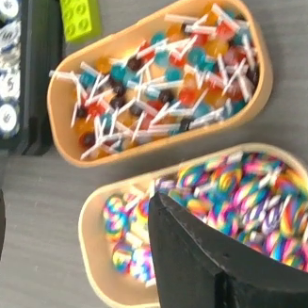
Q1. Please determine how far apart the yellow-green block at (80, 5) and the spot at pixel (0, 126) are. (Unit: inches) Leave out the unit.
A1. 5.7

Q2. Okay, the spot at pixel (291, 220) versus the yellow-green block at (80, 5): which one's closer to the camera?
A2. spot at pixel (291, 220)

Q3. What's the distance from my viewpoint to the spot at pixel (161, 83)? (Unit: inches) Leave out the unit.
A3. 13.9

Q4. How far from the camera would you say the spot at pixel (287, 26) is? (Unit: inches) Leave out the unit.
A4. 12.8

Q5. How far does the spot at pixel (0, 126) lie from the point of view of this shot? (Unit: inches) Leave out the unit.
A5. 15.7

